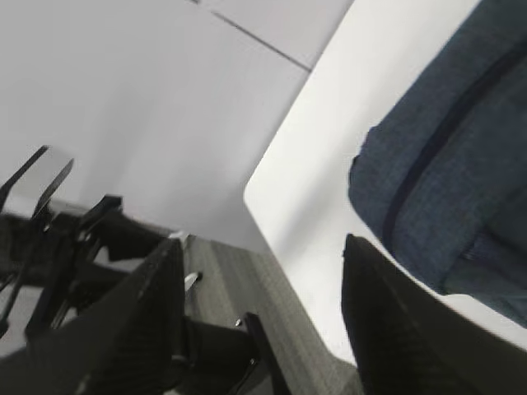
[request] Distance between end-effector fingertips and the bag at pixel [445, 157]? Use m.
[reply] roughly 0.171 m
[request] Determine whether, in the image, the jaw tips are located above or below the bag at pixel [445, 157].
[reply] below
